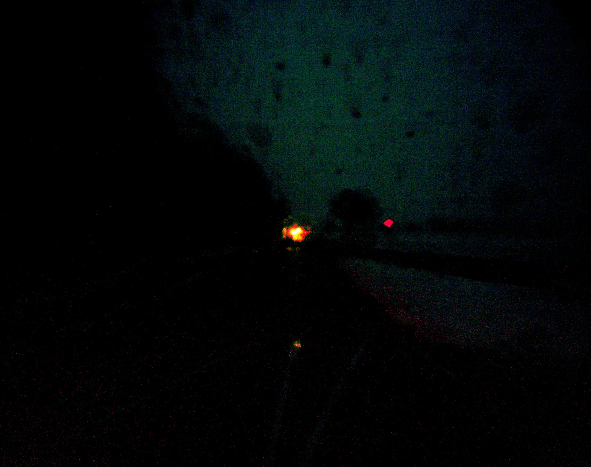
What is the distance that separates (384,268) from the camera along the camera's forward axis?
8351mm

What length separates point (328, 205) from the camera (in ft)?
152

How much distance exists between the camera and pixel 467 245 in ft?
51.1

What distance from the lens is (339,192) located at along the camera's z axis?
40.1 metres

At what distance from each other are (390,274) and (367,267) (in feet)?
5.41

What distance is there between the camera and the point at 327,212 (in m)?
44.8

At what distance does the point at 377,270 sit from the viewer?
7.83 m

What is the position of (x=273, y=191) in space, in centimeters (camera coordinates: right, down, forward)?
(-543, -1013, 4755)

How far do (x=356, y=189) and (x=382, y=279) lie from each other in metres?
29.8

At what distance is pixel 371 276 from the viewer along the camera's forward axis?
274 inches

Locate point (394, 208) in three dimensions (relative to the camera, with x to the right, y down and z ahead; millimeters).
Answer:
(8844, -2449, 18703)

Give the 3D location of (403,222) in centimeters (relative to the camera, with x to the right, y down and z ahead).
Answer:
(945, -118, 1840)

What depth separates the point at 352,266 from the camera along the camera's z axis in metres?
9.02

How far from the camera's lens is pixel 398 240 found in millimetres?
22488
